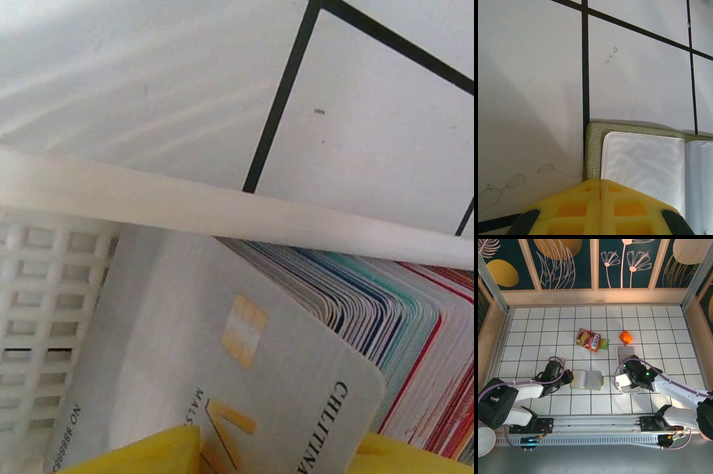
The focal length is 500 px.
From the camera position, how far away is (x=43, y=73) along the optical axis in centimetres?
9.9

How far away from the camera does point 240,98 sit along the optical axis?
0.401 feet

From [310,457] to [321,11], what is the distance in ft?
0.34

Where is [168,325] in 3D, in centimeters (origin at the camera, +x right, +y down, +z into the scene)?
(-1.4, 1.8, 9.9)

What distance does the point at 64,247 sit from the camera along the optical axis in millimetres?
112

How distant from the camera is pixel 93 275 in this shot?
4.64 inches

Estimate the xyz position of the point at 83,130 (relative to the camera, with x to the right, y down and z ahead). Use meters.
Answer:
(-0.032, -0.022, 0.107)

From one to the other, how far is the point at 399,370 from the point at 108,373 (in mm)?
64

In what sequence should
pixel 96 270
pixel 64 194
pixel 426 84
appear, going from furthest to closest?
pixel 426 84, pixel 96 270, pixel 64 194

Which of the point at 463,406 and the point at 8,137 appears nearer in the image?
the point at 8,137

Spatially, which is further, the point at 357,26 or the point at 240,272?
the point at 357,26

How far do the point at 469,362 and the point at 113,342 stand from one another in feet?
0.28

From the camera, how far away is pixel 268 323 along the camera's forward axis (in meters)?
0.08

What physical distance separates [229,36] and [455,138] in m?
0.09

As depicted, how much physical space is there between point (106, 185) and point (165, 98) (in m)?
0.05

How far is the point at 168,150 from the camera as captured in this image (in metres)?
0.12

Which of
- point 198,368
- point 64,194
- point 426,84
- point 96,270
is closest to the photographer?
point 64,194

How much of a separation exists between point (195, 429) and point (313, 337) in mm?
28

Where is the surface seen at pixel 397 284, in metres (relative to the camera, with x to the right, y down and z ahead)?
(0.034, 0.010, 0.103)

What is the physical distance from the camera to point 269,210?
0.09 m

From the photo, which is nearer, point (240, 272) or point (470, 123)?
point (240, 272)

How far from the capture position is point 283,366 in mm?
78

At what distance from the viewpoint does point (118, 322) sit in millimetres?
112
